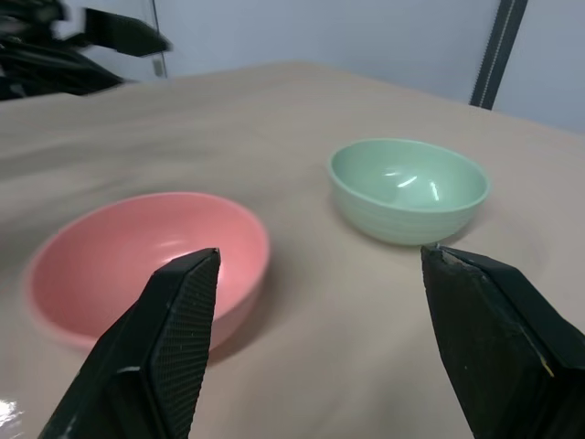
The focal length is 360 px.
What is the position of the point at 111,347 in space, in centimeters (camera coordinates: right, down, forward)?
(-3.0, 2.2, 6.0)

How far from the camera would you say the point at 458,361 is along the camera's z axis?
0.08 meters

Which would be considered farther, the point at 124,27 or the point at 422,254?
the point at 124,27

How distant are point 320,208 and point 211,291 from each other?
0.840ft

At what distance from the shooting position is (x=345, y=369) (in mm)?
204

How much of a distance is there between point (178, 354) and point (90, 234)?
208 mm

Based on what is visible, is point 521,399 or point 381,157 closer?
point 521,399

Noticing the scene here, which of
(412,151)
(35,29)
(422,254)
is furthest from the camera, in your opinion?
(412,151)

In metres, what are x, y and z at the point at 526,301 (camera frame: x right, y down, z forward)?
(0.044, 0.015, 0.065)

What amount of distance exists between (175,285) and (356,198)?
0.726ft

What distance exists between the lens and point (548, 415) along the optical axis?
0.06m

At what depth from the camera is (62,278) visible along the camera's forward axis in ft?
0.70

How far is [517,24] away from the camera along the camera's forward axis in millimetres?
796

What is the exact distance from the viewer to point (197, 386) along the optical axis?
0.257 ft

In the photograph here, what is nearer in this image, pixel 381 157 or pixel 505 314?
pixel 505 314

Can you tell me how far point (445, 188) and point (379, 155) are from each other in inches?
2.75

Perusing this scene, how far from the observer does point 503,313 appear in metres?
0.06

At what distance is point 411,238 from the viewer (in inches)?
11.13

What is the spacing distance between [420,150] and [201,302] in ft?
1.03

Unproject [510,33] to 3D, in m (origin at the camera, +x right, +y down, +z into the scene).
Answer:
(0.506, -0.421, 0.808)

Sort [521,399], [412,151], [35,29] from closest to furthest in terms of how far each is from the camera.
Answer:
[521,399] → [35,29] → [412,151]

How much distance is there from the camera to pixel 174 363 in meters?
0.07

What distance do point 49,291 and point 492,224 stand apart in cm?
34.6
